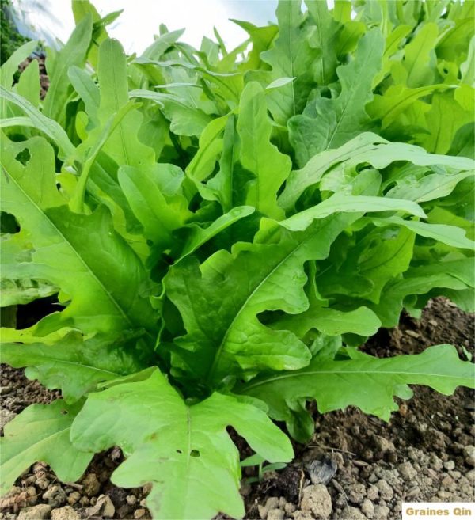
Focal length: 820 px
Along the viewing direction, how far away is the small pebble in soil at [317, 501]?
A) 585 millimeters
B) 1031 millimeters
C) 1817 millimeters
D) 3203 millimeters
A) 585 millimeters
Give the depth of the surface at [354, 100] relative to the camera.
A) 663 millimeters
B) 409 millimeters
A) 663 millimeters
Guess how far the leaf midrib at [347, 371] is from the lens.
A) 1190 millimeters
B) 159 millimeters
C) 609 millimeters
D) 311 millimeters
C) 609 millimeters
